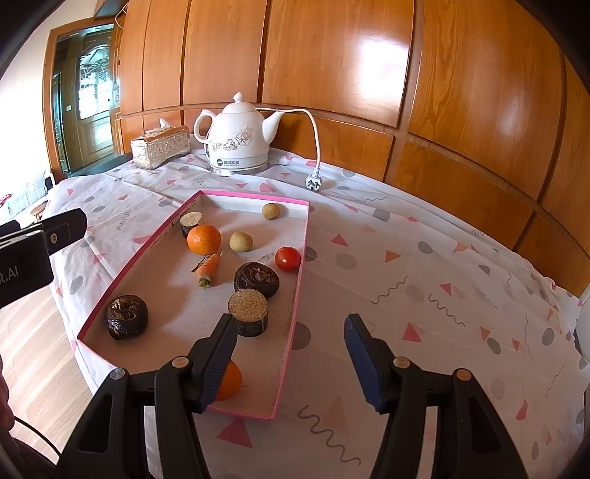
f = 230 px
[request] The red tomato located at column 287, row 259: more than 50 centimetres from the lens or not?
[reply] no
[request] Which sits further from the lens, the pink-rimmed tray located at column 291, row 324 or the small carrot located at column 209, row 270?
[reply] I'd go with the small carrot.
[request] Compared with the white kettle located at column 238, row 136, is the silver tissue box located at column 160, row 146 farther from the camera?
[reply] yes
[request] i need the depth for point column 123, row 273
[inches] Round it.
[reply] About 8 inches.
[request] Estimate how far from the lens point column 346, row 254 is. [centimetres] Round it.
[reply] About 31 centimetres from the camera.
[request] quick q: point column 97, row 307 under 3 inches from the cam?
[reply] no
